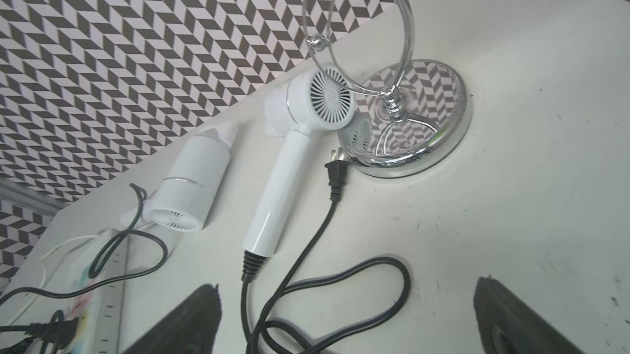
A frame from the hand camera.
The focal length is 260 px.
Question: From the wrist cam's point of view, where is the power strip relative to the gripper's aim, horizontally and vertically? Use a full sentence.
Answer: To aim the arm at the power strip, jog it 25.4 centimetres left and 21.8 centimetres down.

